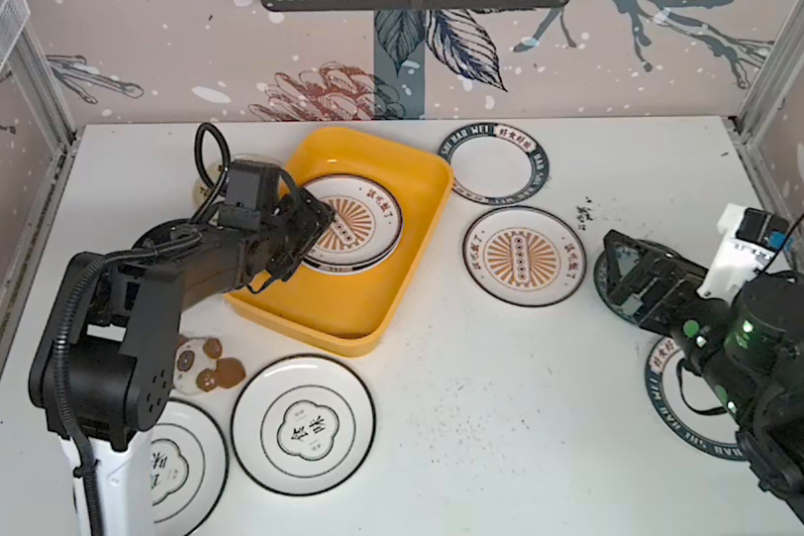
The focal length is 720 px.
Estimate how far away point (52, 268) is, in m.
1.06
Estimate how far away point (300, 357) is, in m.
0.94
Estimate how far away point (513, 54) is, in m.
1.18
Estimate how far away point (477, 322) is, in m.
1.00
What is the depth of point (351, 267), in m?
1.02
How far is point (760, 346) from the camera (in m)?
0.54
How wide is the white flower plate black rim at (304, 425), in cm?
18.1
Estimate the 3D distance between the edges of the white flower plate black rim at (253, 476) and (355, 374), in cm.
17.2
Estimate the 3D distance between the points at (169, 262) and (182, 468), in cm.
36.3
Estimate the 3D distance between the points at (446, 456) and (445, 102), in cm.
60.3
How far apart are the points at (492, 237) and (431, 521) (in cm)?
41.2
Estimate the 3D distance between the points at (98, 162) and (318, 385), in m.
0.56
